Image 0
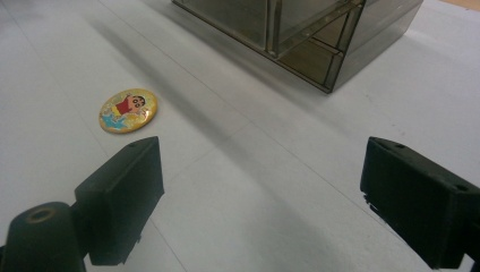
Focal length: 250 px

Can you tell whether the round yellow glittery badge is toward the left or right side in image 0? left
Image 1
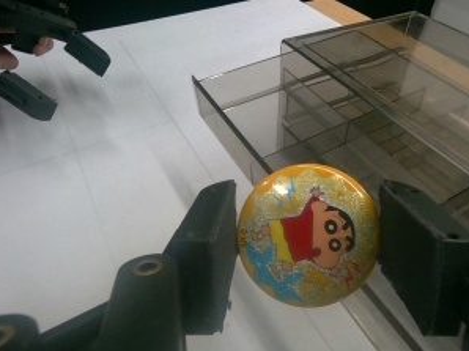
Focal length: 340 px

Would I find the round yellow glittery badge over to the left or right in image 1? right
